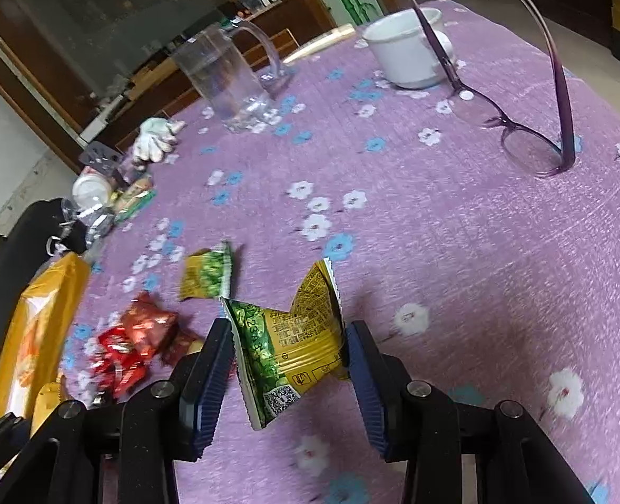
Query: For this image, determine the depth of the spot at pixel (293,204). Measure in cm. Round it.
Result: 26cm
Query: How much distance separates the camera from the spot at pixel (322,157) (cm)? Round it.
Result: 29cm
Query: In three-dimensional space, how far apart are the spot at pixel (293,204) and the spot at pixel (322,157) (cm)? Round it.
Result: 6cm
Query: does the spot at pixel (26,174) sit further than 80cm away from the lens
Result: Yes
